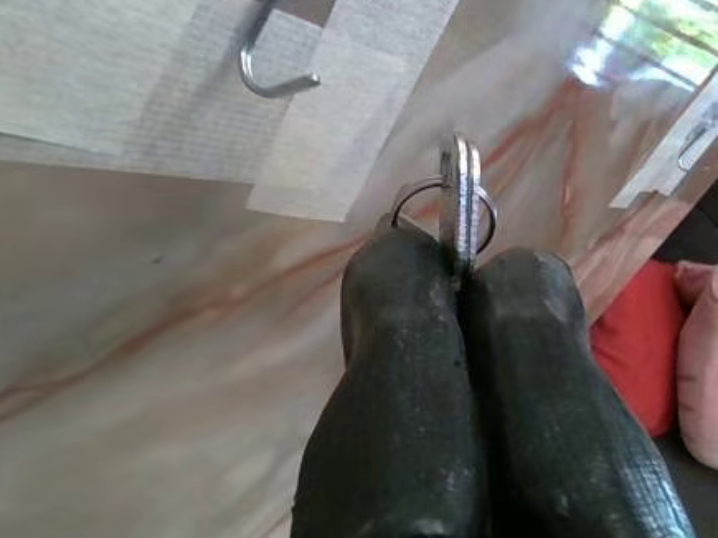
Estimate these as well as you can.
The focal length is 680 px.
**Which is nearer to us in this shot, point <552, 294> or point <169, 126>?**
point <552, 294>

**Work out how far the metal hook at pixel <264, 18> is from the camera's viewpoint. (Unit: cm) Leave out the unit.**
10.0

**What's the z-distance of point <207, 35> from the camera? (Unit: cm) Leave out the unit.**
9.5

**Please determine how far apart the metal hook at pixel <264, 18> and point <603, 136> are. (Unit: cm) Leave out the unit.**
18.0

